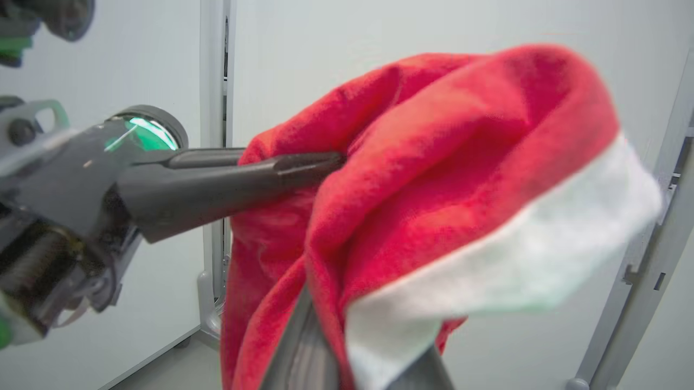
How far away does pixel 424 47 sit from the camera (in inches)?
20.80

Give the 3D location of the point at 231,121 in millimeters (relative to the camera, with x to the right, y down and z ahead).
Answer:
(-328, -273, 756)

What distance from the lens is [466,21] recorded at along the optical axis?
491mm

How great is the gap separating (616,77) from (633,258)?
0.33 meters

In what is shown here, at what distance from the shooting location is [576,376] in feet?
1.78

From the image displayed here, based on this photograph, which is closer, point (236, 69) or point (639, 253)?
point (639, 253)

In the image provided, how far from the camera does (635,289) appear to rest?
1.565 ft

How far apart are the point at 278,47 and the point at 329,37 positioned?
0.14m

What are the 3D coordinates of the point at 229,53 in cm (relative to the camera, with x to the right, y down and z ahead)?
(-30.8, -42.8, 68.6)

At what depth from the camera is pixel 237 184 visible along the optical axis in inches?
3.89

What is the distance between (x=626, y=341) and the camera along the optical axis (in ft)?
1.63

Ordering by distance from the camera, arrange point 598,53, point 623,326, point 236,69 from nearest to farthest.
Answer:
point 598,53
point 623,326
point 236,69

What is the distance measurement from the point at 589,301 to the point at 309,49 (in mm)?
820

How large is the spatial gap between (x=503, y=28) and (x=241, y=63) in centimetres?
61.9

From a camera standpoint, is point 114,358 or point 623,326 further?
point 114,358

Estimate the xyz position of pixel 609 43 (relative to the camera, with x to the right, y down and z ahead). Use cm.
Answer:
(44.5, -29.2, 41.5)

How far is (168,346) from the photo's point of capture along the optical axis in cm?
69.8

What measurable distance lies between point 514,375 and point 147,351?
89.5 cm

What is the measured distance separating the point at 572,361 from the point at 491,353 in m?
0.16

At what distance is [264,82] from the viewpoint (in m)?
0.69

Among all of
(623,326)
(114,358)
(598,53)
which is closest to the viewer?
(598,53)

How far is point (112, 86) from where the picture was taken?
0.49m

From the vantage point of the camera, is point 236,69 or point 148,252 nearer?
point 148,252
